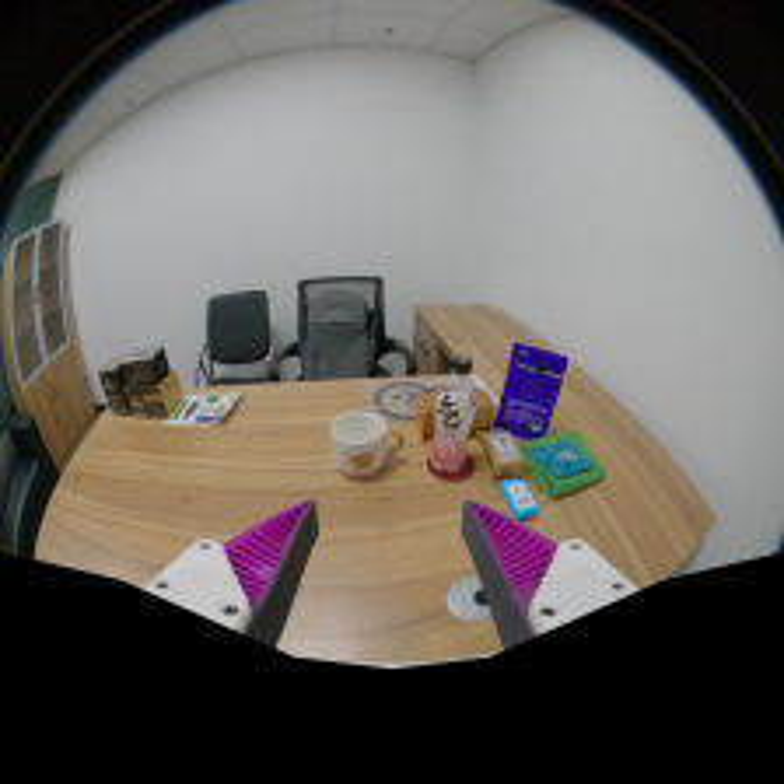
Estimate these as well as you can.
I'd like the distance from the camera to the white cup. The white cup sits about 46.8cm away.
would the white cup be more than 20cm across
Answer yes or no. No
